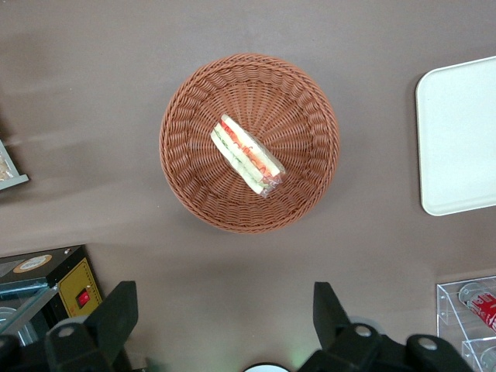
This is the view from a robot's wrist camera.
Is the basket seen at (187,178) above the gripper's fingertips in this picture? Yes.
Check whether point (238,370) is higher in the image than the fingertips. No.
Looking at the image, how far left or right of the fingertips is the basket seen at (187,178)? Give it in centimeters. 9.6 cm to the left.
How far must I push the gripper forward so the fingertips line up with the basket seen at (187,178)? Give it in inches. 14.7 in.
